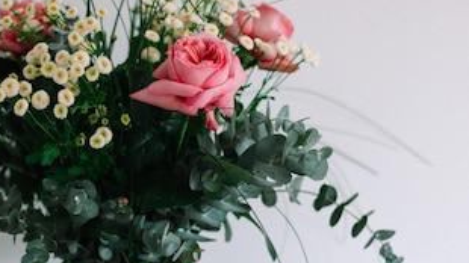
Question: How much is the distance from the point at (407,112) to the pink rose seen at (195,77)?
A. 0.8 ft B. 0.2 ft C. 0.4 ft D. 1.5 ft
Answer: D

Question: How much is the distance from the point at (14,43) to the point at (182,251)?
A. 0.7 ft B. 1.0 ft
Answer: B

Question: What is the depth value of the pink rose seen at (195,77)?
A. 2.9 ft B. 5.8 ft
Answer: B

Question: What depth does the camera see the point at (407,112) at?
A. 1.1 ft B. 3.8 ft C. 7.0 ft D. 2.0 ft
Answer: C

